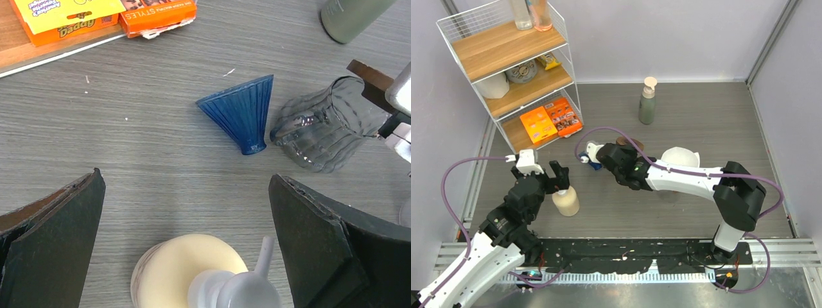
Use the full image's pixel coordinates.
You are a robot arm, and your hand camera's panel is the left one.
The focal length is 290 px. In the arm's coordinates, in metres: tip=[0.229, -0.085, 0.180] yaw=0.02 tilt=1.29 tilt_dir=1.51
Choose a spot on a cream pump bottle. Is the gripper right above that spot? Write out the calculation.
Cream pump bottle: pixel (192, 274)
Where the gripper would land: (145, 227)
Gap right in the image ≈ 0.016 m
Gap up in the image ≈ -0.044 m
Image right, in the arm's axes = (cos(yaw), sin(yaw)) = (cos(0.02), sin(0.02)) = (1.000, 0.020)
Image up, in the arm's axes = (-sin(yaw), cos(yaw)) = (-0.020, 1.000)
Move = gap right × image right + gap up × image up = 0.016 × (1.000, 0.020) + (-0.044) × (-0.020, 1.000) = (0.017, -0.044) m
Goal = tip + move = (0.229, -0.085) + (0.017, -0.044) = (0.246, -0.129) m
Length of the move = √(0.017² + (-0.044)²) = 0.047 m
Lined up (within 0.02 m)? 0.047 ≥ 0.02, so no
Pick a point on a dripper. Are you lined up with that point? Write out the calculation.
Dripper: pixel (238, 112)
Where the gripper would land: (145, 227)
Gap right in the image ≈ 0.091 m
Gap up in the image ≈ 0.123 m
Image right, in the arm's axes = (cos(yaw), sin(yaw)) = (cos(0.02), sin(0.02)) = (1.000, 0.020)
Image up, in the arm's axes = (-sin(yaw), cos(yaw)) = (-0.020, 1.000)
Move = gap right × image right + gap up × image up = 0.091 × (1.000, 0.020) + 0.123 × (-0.020, 1.000) = (0.089, 0.125) m
Goal = tip + move = (0.229, -0.085) + (0.089, 0.125) = (0.318, 0.040) m
Length of the move = √(0.089² + 0.125²) = 0.153 m
Lined up (within 0.02 m)? 0.153 ≥ 0.02, so no
